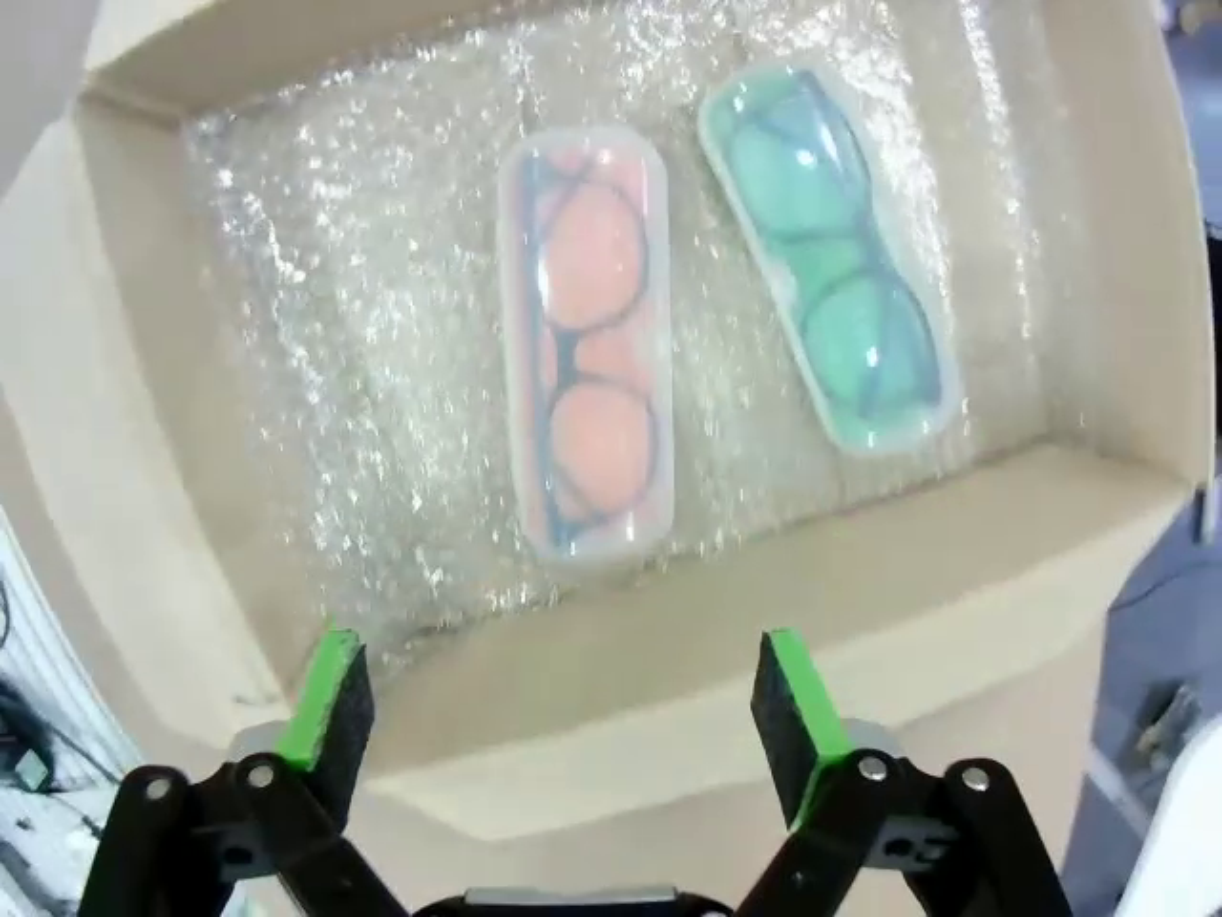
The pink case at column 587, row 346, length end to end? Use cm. ~18 cm
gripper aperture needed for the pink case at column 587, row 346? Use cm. ~7 cm
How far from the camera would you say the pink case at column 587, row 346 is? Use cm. ~27 cm
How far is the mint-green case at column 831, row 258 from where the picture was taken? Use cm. ~24 cm
